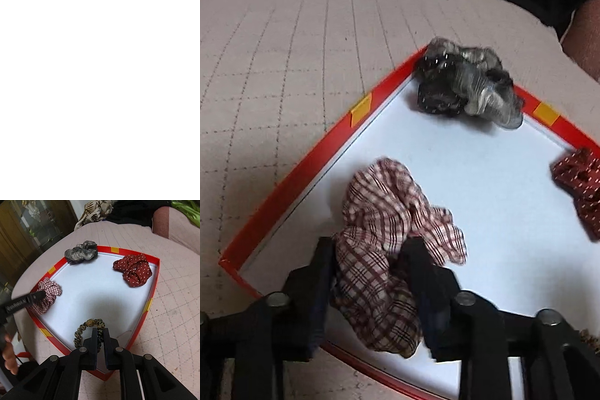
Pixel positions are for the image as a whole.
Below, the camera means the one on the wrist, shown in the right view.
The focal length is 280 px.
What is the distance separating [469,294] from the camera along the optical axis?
0.272ft

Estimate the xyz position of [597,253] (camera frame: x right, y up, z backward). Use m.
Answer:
(0.176, -0.052, -0.204)

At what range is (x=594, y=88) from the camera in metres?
0.406

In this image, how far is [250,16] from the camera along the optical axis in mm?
257

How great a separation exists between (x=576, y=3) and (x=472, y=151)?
0.553 meters

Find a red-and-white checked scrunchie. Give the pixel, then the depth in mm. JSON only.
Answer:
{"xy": [388, 218], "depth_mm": 123}

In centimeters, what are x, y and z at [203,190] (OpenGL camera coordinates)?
(-12.4, 0.3, -14.8)

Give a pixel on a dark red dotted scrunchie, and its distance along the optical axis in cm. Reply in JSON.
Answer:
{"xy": [593, 196], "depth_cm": 20.5}

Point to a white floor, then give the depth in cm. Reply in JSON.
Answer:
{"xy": [535, 213], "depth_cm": 20.2}

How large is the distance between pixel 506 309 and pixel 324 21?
0.337 metres

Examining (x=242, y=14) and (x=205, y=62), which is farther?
(x=242, y=14)

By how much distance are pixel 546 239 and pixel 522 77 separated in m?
0.233

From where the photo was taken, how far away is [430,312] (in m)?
0.077

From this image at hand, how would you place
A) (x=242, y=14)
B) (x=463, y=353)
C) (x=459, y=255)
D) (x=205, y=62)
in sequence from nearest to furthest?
(x=463, y=353) < (x=459, y=255) < (x=205, y=62) < (x=242, y=14)

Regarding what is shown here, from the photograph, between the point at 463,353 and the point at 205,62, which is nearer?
the point at 463,353

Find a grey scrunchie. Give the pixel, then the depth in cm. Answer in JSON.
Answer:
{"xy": [466, 80], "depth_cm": 18.2}

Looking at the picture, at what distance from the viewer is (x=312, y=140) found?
18.7cm

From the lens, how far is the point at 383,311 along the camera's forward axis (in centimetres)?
10.5

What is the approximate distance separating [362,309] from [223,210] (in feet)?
0.349

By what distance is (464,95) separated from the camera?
18.2 cm

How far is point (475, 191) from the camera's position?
0.196 m
